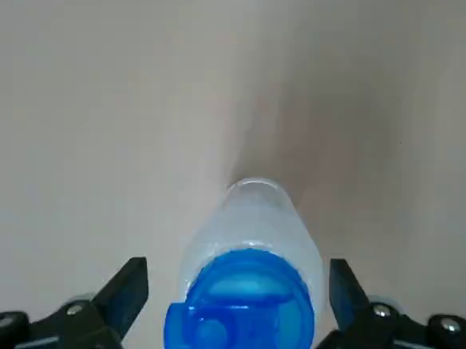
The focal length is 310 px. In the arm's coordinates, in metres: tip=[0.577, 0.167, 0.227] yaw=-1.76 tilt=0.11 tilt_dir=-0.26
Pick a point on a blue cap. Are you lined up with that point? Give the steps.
Blue cap: pixel (240, 303)
Going straight down, the gripper lands at: (240, 263)
Error right in the picture: about 0.002 m
Error up in the picture: about -0.010 m
Picture right, in the arm's axes = (cos(yaw), sin(yaw)) = (cos(-1.76), sin(-1.76)) = (-0.188, -0.982)
Picture up, in the arm's axes = (-sin(yaw), cos(yaw)) = (0.982, -0.188)
Move = error right * picture right + error up * picture up = 0.002 * (-0.188, -0.982) + (-0.010) * (0.982, -0.188) = (-0.010, 0.000) m
New position = tip + move = (0.577, 0.167) + (-0.010, 0.000) = (0.567, 0.167) m
Length of the move = sqrt((-0.010)^2 + 0.000^2) = 0.010 m
Lined up (within 0.02 m)? 0.010 < 0.02, so yes
